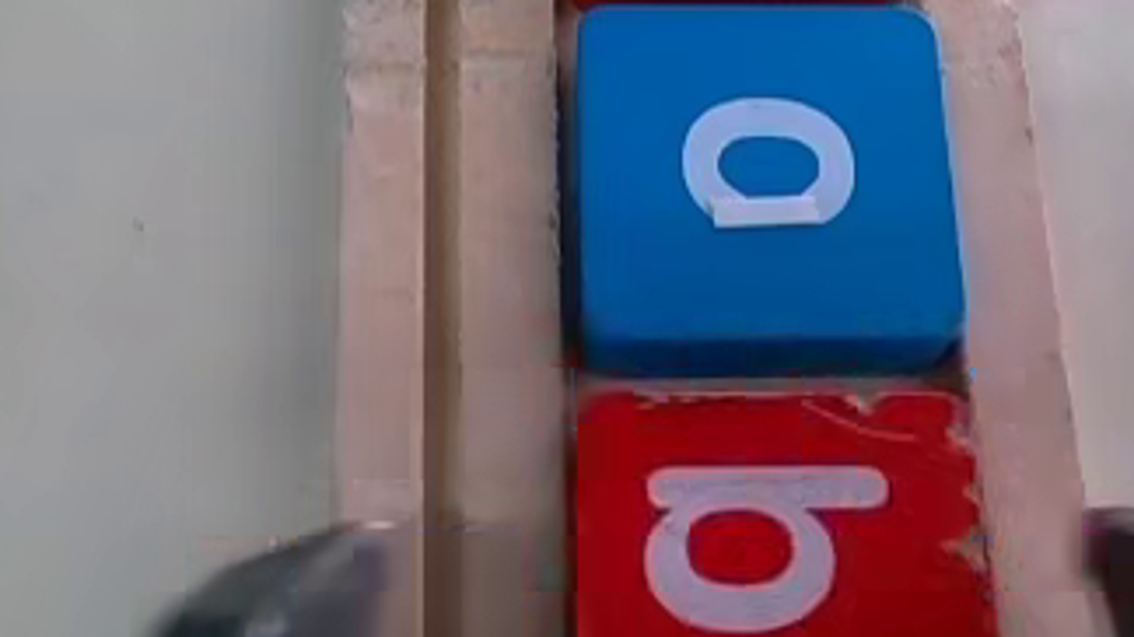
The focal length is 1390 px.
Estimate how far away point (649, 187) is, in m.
0.11
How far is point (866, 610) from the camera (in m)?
0.10
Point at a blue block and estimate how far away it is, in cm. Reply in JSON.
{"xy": [761, 166], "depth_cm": 11.1}
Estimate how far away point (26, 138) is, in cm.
12.4
